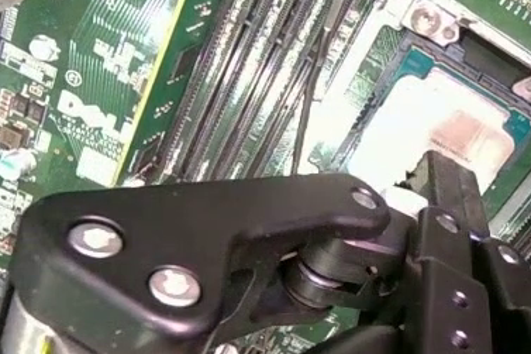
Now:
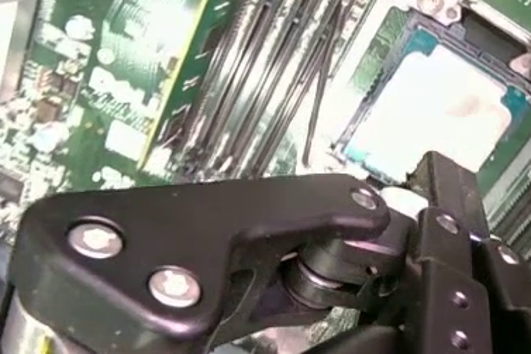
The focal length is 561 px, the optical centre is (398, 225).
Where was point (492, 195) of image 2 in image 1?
[493, 225]
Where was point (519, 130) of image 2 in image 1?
[522, 158]
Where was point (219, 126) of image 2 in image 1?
[197, 153]
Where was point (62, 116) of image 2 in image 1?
[29, 142]
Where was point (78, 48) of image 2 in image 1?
[43, 70]
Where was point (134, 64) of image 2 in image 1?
[104, 86]
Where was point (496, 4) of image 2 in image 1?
[498, 23]
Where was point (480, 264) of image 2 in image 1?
on the gripper
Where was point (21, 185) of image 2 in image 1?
out of view
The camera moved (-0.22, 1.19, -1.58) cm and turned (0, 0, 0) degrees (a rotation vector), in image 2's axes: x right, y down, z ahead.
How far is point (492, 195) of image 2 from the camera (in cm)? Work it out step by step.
Match in image 1: (493, 225)
Lens distortion: small
Corrected for the turn = (493, 225) rotated by (0, 0, 0) degrees = (493, 225)
Disparity in y = 225 − 195 = 30 px
Pixels from centre = 225 − 225 = 0 px
Depth = (focal length × move down − pixels from centre × move ahead) ÷ disparity = (561 × 1.19 − 0 × (-1.58)) ÷ 30 = (667.59 − 0) ÷ 30 = 667.59 ÷ 30 = 22.3 cm
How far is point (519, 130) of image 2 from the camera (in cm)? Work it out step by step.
Match in image 1: (522, 158)
Lens distortion: small
Corrected for the turn = (522, 158) rotated by (0, 0, 0) degrees = (522, 158)
Disparity in y = 158 − 130 = 28 px
Pixels from centre = 158 − 225 = -67 px
Depth = (focal length × move down − pixels from centre × move ahead) ÷ disparity = (561 × 1.19 − (-67) × (-1.58)) ÷ 28 = (667.59 − 105.86) ÷ 28 = 561.73 ÷ 28 = 20.1 cm
